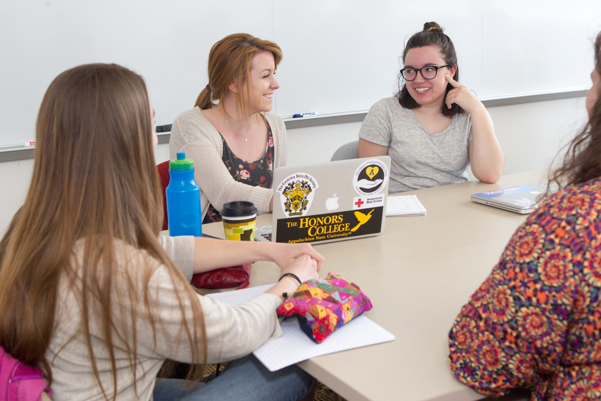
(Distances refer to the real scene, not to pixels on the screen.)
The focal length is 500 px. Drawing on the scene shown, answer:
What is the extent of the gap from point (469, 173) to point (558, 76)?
1077 millimetres

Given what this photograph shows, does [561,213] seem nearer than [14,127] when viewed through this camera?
Yes

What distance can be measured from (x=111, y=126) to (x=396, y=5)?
9.07 feet

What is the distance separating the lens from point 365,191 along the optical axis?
134 cm

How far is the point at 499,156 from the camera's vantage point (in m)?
1.89

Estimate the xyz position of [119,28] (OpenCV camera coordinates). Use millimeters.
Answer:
(-858, -815, 2361)

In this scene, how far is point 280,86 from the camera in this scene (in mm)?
2906

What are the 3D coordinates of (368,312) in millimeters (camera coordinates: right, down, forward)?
(132, 218, 968)

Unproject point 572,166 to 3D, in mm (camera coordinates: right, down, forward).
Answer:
(434, -55, 794)

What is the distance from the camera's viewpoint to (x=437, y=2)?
3.26 m

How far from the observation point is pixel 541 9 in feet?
12.1

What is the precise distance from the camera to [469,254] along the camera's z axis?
125cm

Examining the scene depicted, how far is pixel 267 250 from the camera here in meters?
1.15

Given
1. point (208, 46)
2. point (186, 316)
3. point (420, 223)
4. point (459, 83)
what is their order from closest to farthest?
point (186, 316), point (420, 223), point (459, 83), point (208, 46)

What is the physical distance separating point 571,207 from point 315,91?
243cm

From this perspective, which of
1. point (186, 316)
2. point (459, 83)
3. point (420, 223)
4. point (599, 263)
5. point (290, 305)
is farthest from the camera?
point (459, 83)

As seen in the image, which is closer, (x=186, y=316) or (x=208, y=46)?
(x=186, y=316)

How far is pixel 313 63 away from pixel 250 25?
0.45 meters

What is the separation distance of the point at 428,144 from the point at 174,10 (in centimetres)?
143

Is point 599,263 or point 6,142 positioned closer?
point 599,263

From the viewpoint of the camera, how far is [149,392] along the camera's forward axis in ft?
2.80

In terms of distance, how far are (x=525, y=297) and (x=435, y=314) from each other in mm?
314

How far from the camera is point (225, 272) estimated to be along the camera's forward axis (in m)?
1.10
